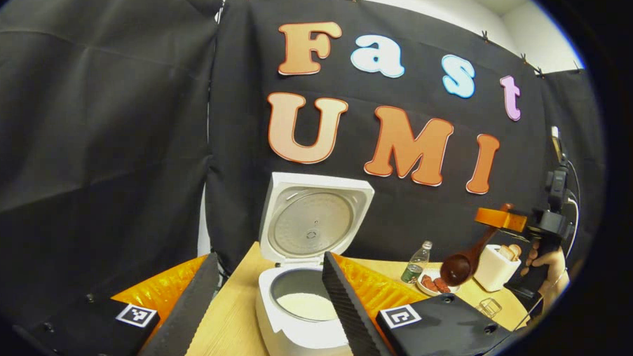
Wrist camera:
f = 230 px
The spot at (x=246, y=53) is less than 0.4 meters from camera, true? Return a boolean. False
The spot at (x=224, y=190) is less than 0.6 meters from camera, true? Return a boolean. False
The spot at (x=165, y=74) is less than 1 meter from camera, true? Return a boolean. True
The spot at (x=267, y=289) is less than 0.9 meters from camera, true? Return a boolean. True
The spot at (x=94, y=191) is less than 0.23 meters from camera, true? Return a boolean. False
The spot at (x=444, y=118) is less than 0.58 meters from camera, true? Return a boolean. False
